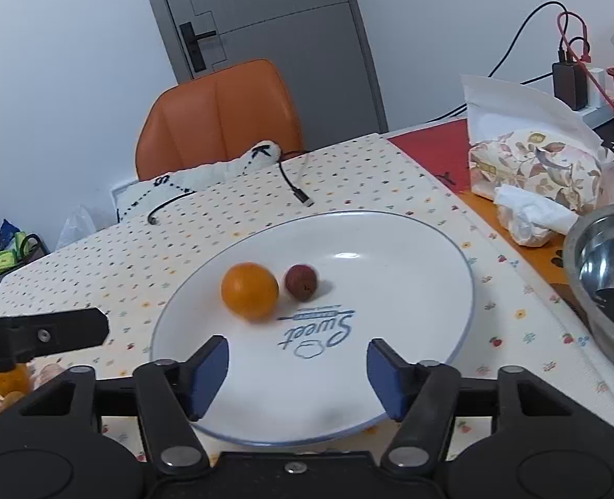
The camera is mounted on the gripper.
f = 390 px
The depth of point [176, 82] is 1577 mm.
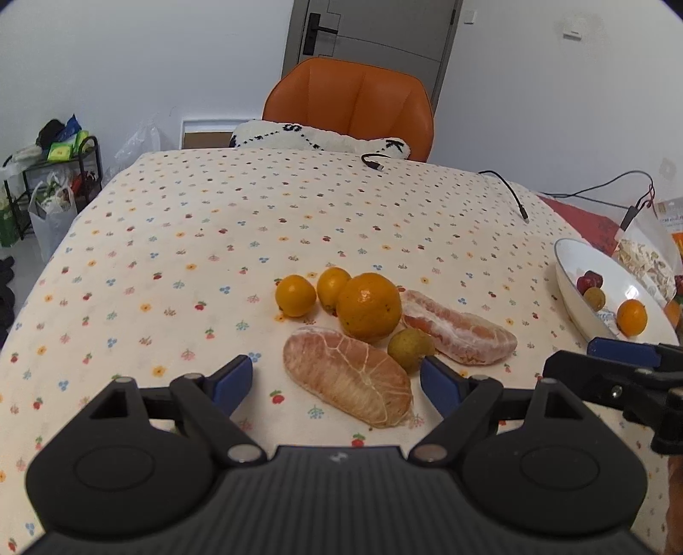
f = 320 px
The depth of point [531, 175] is 1034 mm.
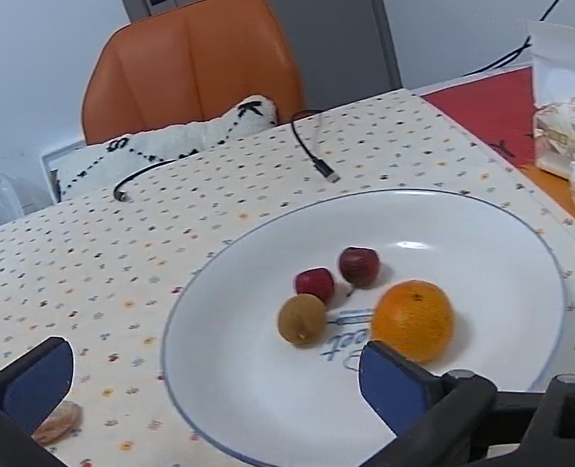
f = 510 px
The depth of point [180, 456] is 238 mm.
